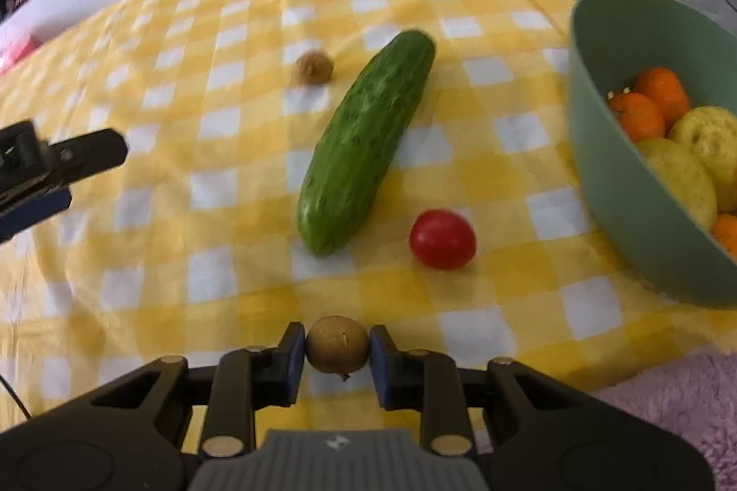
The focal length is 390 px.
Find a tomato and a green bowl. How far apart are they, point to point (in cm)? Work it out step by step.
Tomato: at (442, 239), depth ≈ 16.5 cm
Green bowl: at (613, 182), depth ≈ 12.3 cm
Difference in the image plane ≈ 6.6 cm
Depth difference = 16.5 - 12.3 = 4.2 cm
Total distance = sqrt(difference in the image plane^2 + depth difference^2) = sqrt(6.6^2 + 4.2^2) = 7.8 cm
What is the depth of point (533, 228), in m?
0.178
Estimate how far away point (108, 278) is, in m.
0.211
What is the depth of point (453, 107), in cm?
22.0
